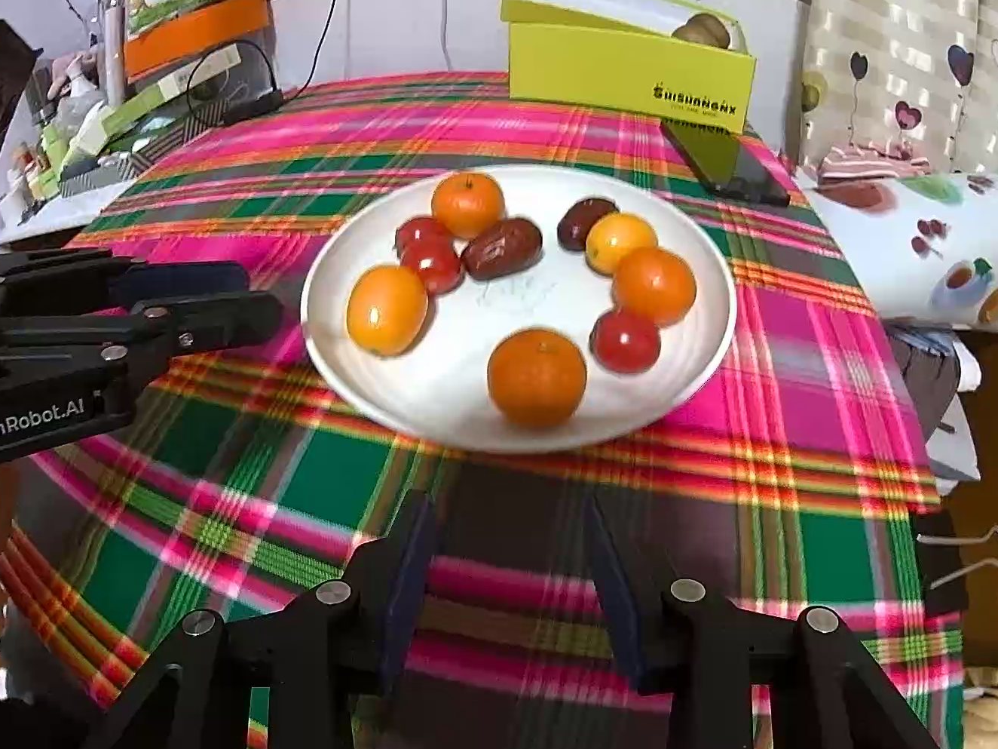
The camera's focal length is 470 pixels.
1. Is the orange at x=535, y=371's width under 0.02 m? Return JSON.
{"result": false}
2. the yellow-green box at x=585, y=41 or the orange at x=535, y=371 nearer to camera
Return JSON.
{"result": "orange"}
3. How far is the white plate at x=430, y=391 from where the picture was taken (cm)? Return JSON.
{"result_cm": 18.3}
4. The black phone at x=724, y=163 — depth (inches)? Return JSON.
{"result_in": 12.7}
